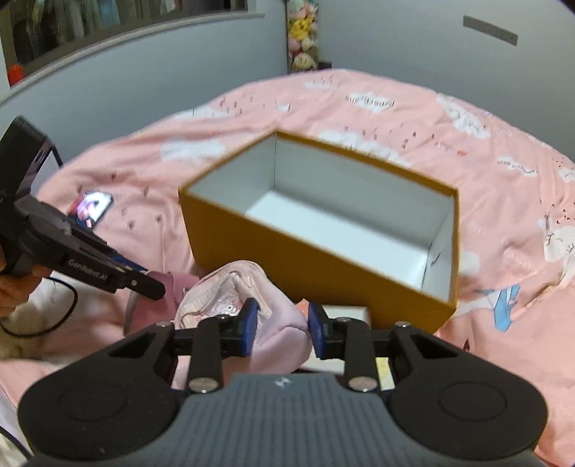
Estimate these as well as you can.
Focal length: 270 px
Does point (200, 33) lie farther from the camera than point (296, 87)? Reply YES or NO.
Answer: YES
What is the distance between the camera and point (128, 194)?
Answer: 39.2 cm
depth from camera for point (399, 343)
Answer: 7.6 cm
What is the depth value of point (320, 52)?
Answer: 204.7 cm
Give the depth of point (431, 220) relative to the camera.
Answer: 37.4 cm
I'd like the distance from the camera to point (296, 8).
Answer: 166.9 cm
